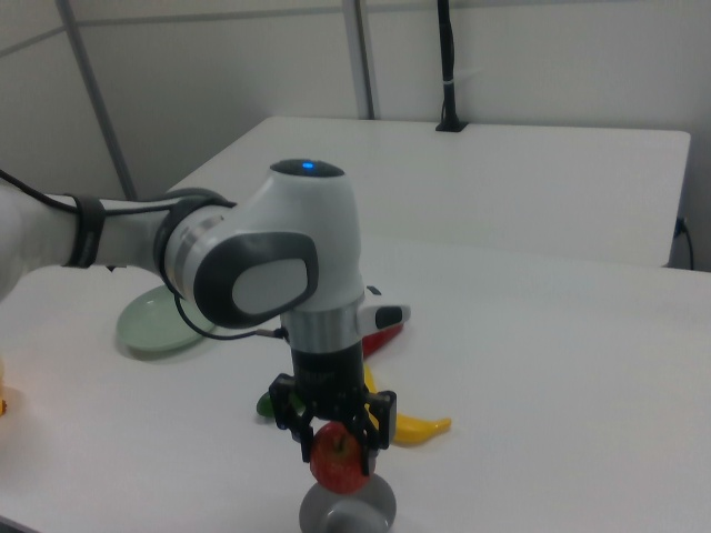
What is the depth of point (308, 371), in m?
0.677
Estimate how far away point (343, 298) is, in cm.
63.7
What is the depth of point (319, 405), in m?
0.721
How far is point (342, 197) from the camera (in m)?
0.604
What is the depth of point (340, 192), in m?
0.601
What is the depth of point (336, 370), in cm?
67.2
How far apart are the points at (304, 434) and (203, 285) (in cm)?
27.6
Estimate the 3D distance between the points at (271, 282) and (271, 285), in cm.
0.3
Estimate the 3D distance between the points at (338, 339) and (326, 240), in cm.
10.5
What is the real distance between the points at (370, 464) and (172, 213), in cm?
34.6
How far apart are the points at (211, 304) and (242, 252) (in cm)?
5.2
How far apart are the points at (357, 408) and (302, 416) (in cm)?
6.6
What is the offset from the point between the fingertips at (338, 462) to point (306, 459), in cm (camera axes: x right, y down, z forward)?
-3.7, -0.4, 0.1
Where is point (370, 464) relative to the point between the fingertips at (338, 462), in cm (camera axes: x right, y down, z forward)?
3.6, -0.5, -2.6
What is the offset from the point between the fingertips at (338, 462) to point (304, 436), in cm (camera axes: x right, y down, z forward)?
-3.7, -3.2, -1.0
